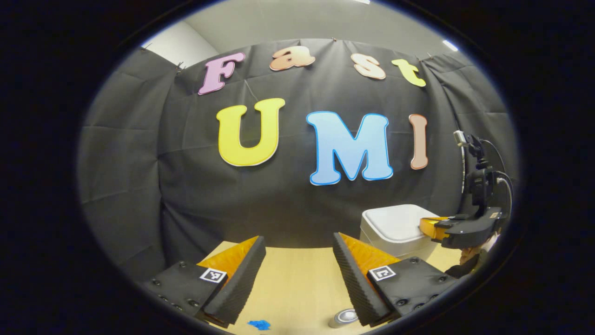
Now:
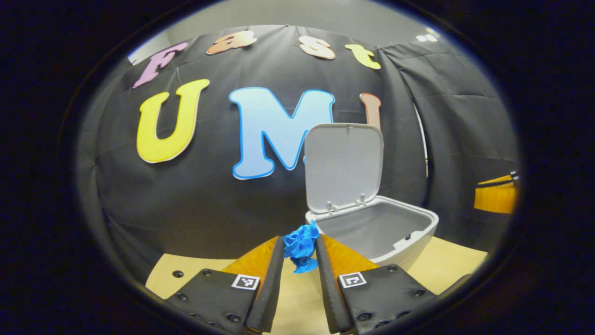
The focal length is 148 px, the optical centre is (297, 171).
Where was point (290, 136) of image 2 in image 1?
[354, 154]
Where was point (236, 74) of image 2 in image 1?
[307, 95]
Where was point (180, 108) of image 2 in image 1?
[262, 123]
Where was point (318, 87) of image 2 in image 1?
[375, 110]
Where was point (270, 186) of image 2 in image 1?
[335, 192]
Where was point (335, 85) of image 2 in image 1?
[388, 107]
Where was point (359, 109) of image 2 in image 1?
[407, 130]
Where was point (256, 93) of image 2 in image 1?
[328, 117]
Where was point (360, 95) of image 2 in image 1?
[410, 116]
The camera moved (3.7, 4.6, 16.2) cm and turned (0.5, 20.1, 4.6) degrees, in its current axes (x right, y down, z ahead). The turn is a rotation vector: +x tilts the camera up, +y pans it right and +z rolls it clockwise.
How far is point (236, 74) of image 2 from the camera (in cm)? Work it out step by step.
Same point in image 1: (307, 95)
Lens distortion: too large to triangulate
Depth by eye: about 43.0 cm
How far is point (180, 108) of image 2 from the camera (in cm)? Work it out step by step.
Same point in image 1: (262, 123)
Lens distortion: too large to triangulate
Depth by eye: about 36.6 cm
